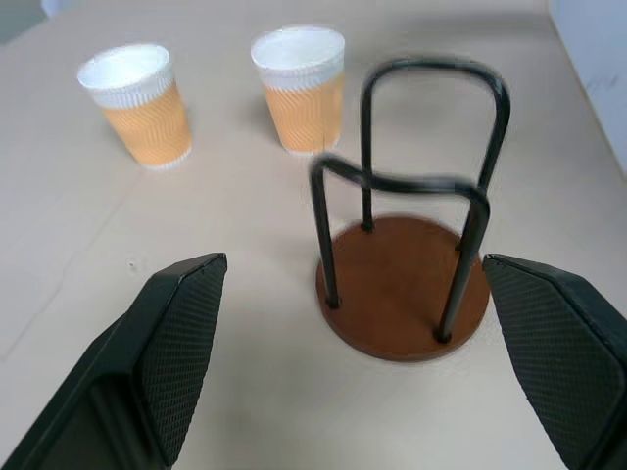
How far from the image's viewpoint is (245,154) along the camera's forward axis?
1.138ft

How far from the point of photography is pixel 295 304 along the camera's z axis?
0.242m

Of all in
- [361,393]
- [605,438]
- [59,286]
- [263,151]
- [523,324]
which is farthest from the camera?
[263,151]

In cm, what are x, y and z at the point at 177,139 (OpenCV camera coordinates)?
(-11.9, -8.6, 33.9)

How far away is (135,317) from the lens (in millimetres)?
67

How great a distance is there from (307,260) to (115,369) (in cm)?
20.6

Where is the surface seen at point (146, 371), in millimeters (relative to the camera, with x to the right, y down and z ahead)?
(-27, 22, 62)

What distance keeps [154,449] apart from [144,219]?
0.890 ft

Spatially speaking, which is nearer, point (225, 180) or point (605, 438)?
point (605, 438)

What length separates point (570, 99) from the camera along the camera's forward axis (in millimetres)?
339

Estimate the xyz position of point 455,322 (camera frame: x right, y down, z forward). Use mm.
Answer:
(78, 48, 213)

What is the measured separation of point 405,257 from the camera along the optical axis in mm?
248

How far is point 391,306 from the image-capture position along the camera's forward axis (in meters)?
0.225

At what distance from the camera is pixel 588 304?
0.228ft

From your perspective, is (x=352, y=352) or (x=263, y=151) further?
(x=263, y=151)

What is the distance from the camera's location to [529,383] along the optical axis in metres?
0.080

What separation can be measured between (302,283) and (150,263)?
11.5cm

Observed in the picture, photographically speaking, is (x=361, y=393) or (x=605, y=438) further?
(x=361, y=393)

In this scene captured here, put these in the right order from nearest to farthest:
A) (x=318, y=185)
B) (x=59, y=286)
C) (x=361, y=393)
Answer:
1. (x=318, y=185)
2. (x=361, y=393)
3. (x=59, y=286)

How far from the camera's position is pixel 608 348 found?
2.40 inches

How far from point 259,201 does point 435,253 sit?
141mm

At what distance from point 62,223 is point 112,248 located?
6.1 cm

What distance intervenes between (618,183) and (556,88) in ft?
0.412
